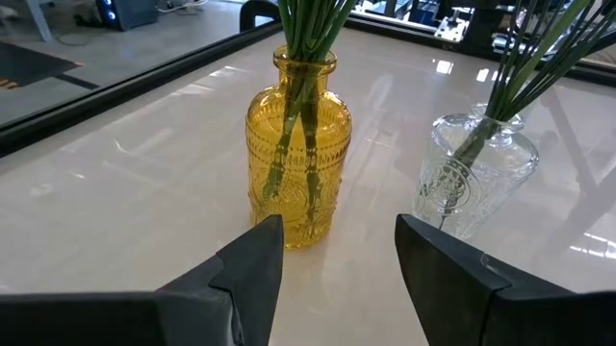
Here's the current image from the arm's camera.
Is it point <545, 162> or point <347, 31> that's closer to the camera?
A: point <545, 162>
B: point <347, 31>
A: point <545, 162>
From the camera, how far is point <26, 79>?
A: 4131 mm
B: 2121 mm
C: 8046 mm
B: 2121 mm
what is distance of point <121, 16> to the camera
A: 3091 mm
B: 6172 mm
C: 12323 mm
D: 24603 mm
A: 3091 mm
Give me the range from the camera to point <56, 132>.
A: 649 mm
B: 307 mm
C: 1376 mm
B: 307 mm
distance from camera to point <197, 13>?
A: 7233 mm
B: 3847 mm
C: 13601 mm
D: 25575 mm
B: 3847 mm
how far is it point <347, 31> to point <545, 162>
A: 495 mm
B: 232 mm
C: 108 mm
A: 495 mm
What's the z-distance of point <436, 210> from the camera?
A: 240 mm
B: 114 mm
A: 240 mm
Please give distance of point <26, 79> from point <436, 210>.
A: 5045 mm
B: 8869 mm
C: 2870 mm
C: 2870 mm
